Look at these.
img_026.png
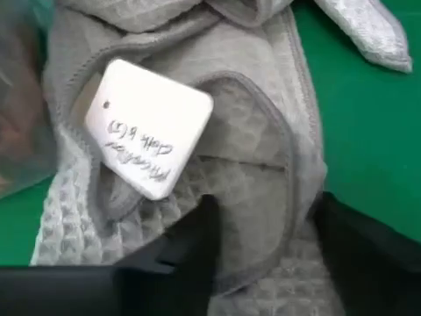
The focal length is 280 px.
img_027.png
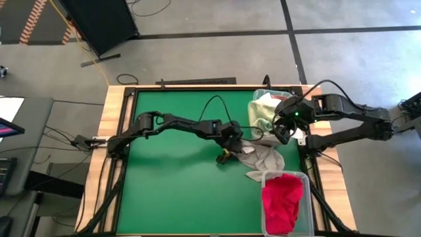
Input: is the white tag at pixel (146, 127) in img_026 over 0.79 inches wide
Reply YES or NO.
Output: YES
